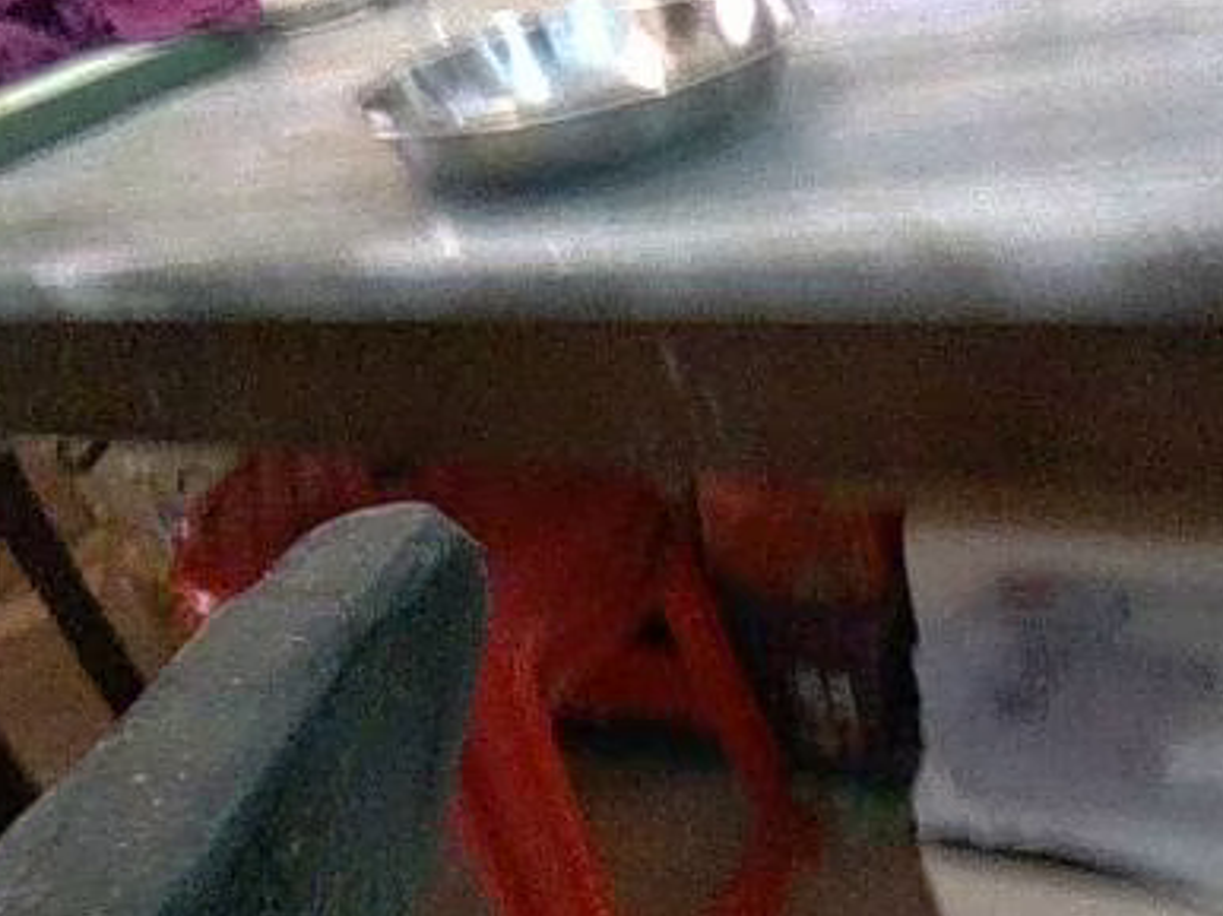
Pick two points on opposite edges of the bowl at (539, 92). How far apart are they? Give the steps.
Real span ≈ 14.0 cm
Edge pixels: (378, 136), (794, 23)
Span in pixels = sqrt((794 - 378)^2 + (136 - 23)^2) = 431 px
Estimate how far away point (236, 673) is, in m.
0.073
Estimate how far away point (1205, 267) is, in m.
0.291
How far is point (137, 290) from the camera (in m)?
0.436
